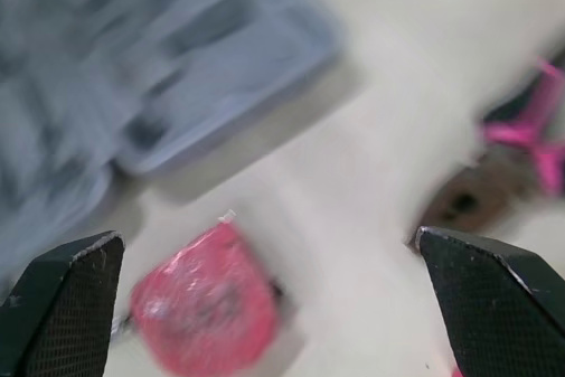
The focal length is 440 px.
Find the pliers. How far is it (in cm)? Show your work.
Pixel: (519, 166)
Edge pixels: (481, 120), (557, 197)
Span in the image = sqrt((557 - 481)^2 + (197 - 120)^2) = 108 px
Actual span: about 4.4 cm
Depth = focal length * actual span / span in the image = 440 * 4.4 / 108 = 17.9 cm
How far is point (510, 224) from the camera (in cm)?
17.9
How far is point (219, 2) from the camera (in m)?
0.233
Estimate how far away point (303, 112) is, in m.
0.216
